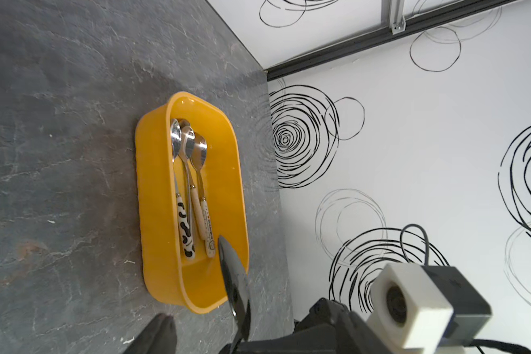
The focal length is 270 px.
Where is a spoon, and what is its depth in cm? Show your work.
Position in the image: (199, 142)
Endpoints: (197, 133), (207, 254)
Apparent size = sqrt((207 - 197)^2 + (254 - 133)^2) = 121 px
Physical size ≈ 17.7 cm
Distance = focal length * physical size / apparent size = 270 * 17.7 / 121 = 39.5 cm
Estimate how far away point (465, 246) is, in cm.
65.0
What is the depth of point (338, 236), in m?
0.78
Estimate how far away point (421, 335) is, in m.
0.14
